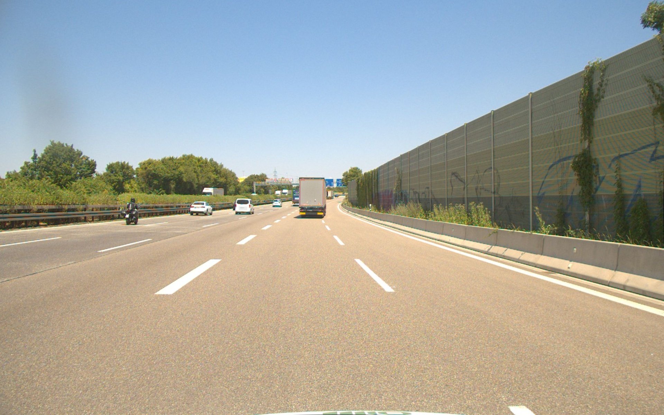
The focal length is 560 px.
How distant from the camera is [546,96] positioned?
753 inches

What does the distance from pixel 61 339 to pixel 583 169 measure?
14540 mm

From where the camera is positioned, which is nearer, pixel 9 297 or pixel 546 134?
pixel 9 297

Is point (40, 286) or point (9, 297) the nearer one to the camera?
point (9, 297)

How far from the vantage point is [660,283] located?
10.0 metres

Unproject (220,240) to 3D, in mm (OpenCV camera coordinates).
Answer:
(-4772, 1426, 22761)

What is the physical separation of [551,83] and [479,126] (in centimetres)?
744

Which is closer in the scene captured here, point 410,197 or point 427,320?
point 427,320

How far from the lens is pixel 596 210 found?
16058 mm

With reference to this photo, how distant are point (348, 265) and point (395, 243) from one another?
8.49 meters

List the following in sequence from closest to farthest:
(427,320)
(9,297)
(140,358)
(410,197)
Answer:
1. (140,358)
2. (427,320)
3. (9,297)
4. (410,197)

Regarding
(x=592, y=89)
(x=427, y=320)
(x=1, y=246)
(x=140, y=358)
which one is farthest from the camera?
(x=1, y=246)

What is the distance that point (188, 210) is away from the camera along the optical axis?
57641 millimetres

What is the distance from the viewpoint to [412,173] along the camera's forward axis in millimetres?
43156

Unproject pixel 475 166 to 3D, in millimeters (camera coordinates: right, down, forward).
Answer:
(6640, -1725, 26864)

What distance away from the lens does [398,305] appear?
28.4 feet

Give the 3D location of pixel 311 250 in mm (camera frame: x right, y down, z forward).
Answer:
(-885, 1483, 18808)

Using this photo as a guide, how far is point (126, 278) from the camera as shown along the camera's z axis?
11.2 m

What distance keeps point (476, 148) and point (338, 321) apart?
2076 cm

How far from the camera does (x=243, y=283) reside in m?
10.8

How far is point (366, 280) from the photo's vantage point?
11534mm

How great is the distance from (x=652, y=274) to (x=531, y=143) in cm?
1052

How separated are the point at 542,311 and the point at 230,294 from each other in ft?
16.6
